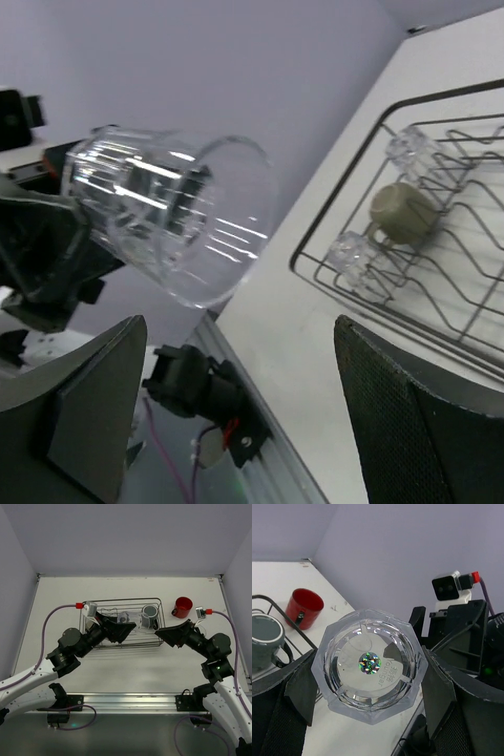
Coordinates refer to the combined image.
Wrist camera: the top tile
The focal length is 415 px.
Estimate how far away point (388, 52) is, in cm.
86.5
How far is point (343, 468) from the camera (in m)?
0.433
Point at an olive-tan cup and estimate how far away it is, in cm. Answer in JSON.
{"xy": [402, 213], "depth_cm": 46.9}
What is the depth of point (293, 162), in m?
0.862
